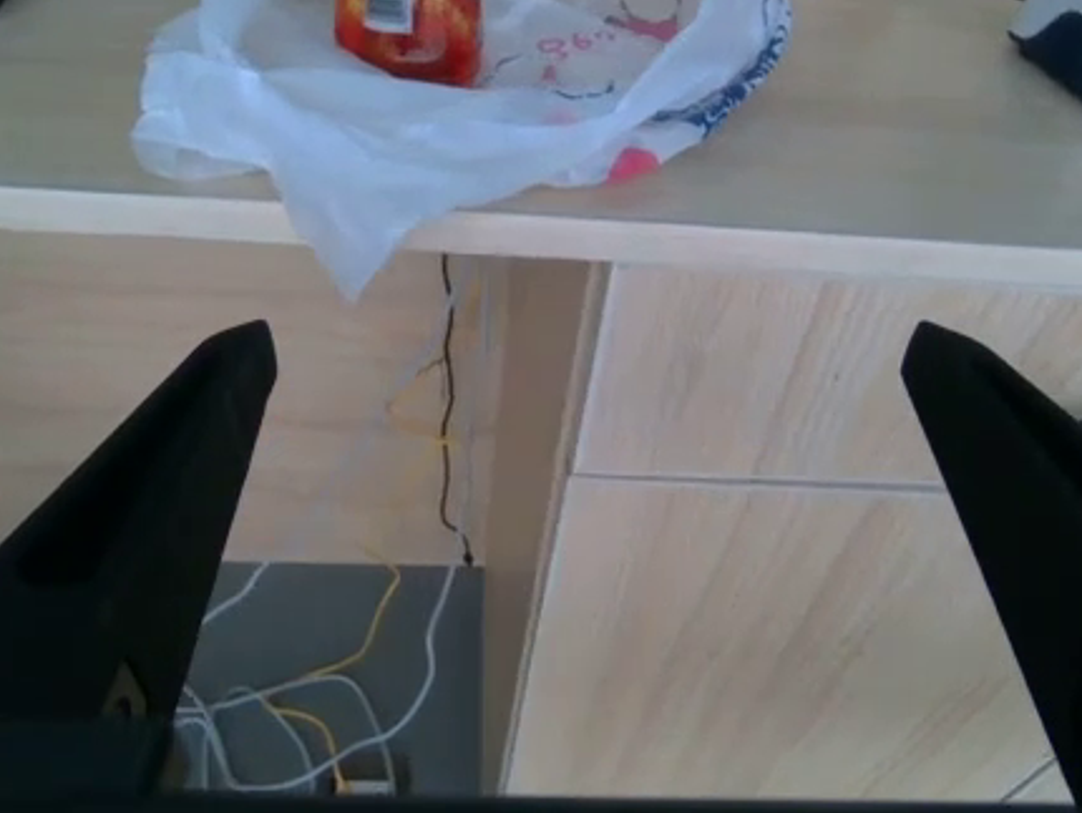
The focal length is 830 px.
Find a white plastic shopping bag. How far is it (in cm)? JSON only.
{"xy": [640, 11], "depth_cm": 46.1}
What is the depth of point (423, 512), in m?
1.197
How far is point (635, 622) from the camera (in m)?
0.533
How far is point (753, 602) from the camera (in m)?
0.524
